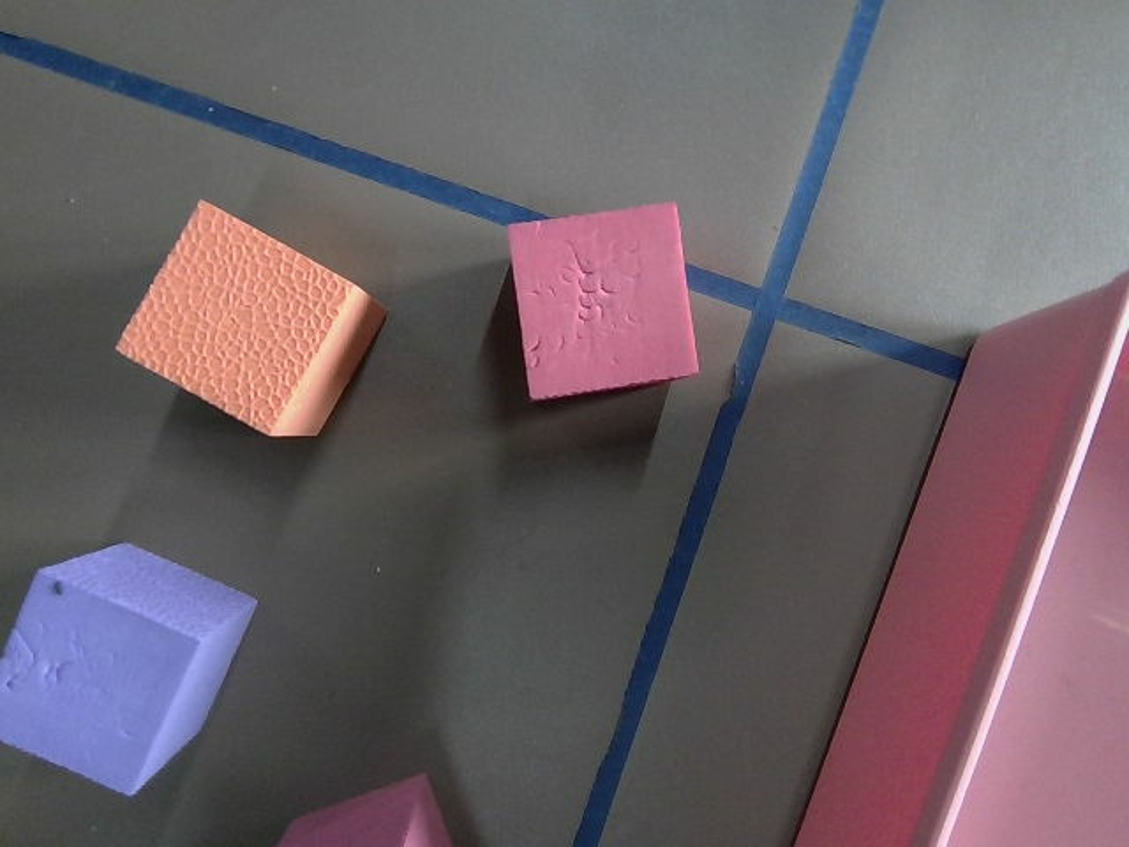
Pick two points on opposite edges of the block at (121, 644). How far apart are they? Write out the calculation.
True size ≈ 8.2 cm
Opposite edges: (68, 768), (159, 557)
Apparent size = sqrt((159 - 68)^2 + (768 - 557)^2) = 230 px
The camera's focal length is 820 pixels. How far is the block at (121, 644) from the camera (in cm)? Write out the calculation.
Depth = focal length * true size / apparent size = 820 * 8.2 / 230 = 29.2 cm
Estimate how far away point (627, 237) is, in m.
0.284
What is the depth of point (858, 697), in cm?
33.4
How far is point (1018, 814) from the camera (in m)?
0.345
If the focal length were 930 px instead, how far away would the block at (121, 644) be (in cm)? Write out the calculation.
Depth = focal length * true size / apparent size = 930 * 8.2 / 230 = 33.2 cm
